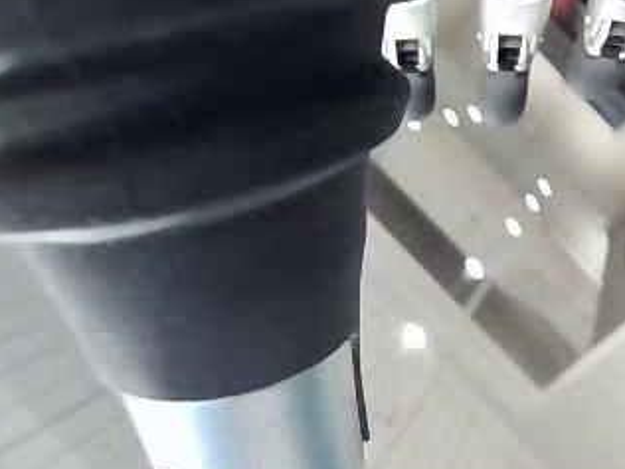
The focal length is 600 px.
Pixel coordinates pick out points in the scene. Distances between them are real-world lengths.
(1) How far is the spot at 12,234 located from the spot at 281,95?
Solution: 31 millimetres.
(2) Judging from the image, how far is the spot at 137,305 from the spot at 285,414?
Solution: 21 millimetres.
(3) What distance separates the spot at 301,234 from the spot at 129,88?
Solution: 21 millimetres.
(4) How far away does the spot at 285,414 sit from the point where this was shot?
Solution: 71 millimetres.
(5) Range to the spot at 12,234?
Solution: 65 millimetres.
